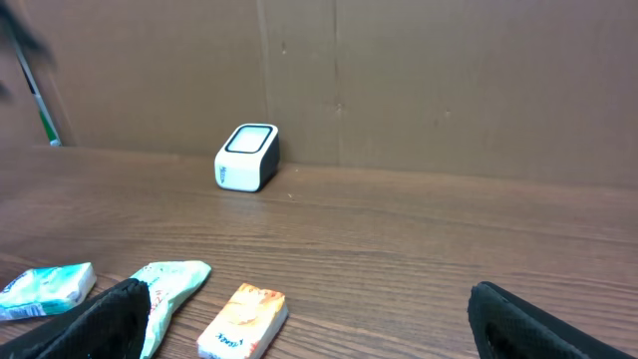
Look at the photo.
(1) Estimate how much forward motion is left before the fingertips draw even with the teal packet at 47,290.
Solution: The axial distance from the jaws to the teal packet at 47,290 is 17.8cm.
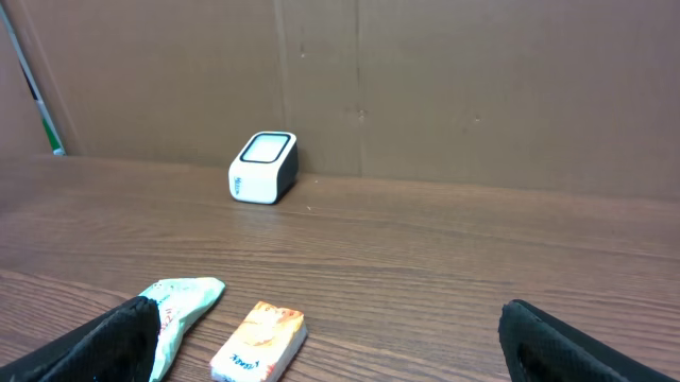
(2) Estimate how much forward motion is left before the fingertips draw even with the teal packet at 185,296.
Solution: The axial distance from the jaws to the teal packet at 185,296 is 19.3cm.
